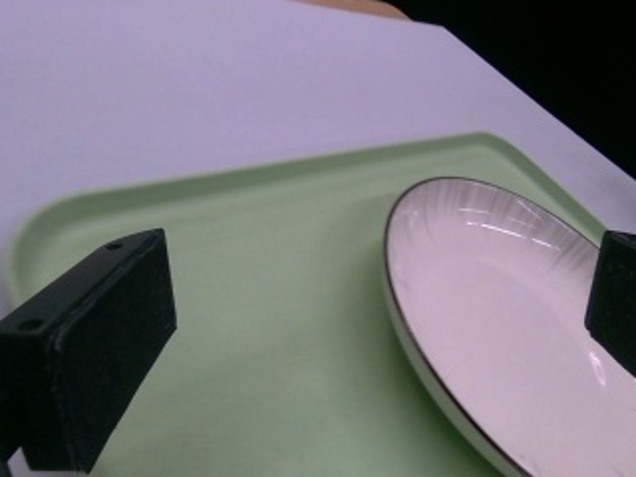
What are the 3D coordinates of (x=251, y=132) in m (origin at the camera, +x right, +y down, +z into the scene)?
(-0.039, -0.063, 0.260)

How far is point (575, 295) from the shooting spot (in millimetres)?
246

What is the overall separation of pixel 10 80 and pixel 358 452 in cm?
22.8

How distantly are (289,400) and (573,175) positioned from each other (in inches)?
16.07

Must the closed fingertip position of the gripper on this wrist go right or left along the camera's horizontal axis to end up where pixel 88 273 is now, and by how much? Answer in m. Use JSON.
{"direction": "left", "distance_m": 0.053}

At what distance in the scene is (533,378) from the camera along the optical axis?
201mm

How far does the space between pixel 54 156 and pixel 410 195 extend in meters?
0.163

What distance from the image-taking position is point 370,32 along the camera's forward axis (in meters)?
0.473

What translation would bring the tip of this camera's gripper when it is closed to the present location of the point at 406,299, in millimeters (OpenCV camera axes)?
(27, 21, 89)

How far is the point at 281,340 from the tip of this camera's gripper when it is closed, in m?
0.071

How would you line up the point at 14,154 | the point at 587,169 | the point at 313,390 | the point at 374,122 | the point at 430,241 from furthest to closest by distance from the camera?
the point at 587,169 > the point at 374,122 > the point at 430,241 > the point at 14,154 > the point at 313,390

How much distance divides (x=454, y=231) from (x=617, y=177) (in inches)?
14.31

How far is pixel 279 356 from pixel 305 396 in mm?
18

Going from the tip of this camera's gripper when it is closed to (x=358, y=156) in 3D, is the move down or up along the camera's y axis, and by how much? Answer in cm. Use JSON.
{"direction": "up", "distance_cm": 5.8}

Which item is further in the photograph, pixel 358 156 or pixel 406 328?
pixel 358 156

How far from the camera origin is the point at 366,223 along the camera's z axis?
0.780 ft

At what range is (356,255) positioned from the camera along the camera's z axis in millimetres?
218

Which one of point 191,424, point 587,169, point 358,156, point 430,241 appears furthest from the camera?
point 587,169

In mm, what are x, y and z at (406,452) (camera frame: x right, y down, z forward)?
(33, 79, 158)

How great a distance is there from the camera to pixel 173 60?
0.909 ft

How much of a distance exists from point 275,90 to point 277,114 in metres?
0.029

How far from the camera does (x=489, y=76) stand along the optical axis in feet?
1.777

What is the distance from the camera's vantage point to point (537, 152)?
436 millimetres

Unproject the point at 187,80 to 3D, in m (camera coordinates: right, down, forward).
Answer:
(-0.080, -0.098, 0.269)

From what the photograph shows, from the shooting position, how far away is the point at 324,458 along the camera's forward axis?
0.146 metres

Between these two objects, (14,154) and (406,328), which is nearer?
(406,328)

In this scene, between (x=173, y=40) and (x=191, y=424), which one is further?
(x=173, y=40)
